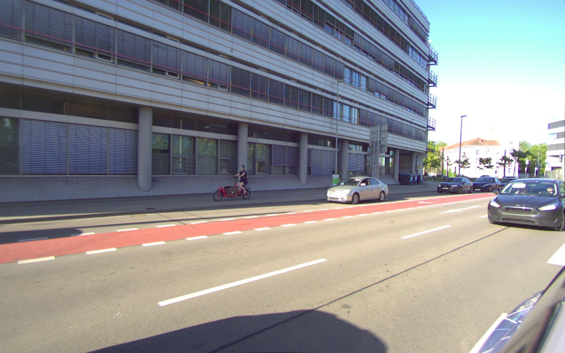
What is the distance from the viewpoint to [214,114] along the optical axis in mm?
16231

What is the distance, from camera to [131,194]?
13391 mm

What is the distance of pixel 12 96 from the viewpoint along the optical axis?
1132 centimetres

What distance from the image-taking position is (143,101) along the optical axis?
1350 cm

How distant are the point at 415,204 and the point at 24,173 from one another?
17.8 m

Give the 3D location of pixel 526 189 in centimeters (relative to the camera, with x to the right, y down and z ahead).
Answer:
(861, 53, 1014)

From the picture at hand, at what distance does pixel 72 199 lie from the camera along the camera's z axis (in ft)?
39.1

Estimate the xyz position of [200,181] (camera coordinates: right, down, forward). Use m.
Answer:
(-4.41, 0.44, 16.51)

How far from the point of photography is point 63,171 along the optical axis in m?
12.4

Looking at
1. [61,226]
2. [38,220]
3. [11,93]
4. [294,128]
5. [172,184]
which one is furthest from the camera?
[294,128]

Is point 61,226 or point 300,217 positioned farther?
point 300,217

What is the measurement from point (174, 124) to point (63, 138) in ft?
16.6

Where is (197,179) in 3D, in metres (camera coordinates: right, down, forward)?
(-4.59, 0.33, 16.40)

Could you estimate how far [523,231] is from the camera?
25.7 feet

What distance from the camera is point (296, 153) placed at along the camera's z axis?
2267cm

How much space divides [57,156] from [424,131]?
40926 millimetres

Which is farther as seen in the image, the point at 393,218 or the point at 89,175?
the point at 89,175

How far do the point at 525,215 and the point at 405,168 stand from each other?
39737mm

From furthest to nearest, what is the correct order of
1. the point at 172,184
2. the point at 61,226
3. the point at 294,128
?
the point at 294,128 → the point at 172,184 → the point at 61,226

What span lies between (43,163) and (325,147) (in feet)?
63.1

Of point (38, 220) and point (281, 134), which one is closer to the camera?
point (38, 220)

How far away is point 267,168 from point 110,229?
1361 centimetres

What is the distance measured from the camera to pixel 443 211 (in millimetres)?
12128
